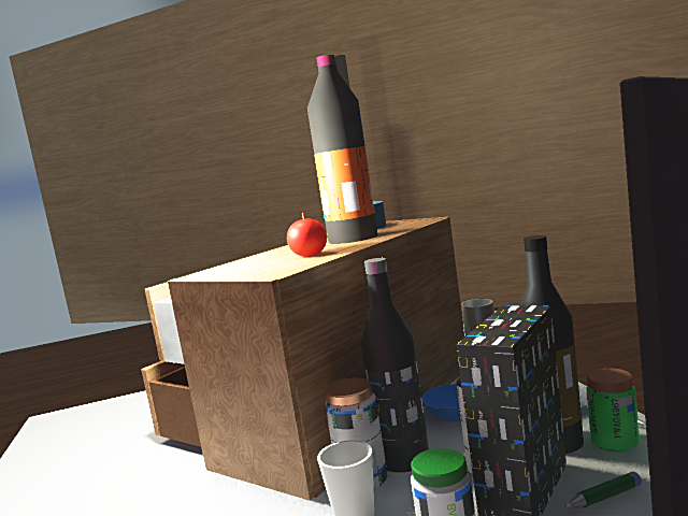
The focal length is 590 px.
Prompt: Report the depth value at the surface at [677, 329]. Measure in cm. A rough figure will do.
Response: 26

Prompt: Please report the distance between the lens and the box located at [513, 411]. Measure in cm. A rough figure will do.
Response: 65

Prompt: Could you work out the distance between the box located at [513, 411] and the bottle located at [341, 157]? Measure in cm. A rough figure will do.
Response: 50

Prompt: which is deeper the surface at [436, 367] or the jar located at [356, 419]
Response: surface at [436, 367]

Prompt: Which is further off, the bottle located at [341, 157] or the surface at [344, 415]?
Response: bottle located at [341, 157]

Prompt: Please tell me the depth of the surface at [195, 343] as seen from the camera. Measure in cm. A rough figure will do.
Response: 88

